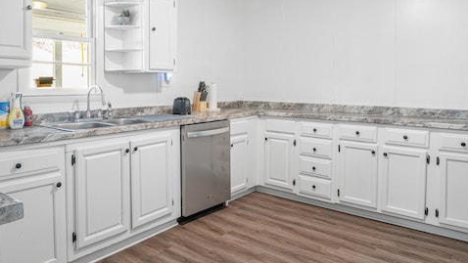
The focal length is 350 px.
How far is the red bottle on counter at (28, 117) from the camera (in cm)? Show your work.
Edge pixels: (27, 106), (28, 126)
Actual span ≈ 15.6 cm
Span in pixels = √((28 − 27)² + (126 − 106)²) = 20 px
Depth = focal length × actual span / span in pixels = 350 × 15.6 / 20 = 273.0 cm
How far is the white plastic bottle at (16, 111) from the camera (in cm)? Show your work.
Edge pixels: (16, 92), (16, 129)
Actual span ≈ 26.3 cm
Span in pixels = 129 − 92 = 37 px
Depth = focal length × actual span / span in pixels = 350 × 26.3 / 37 = 248.8 cm
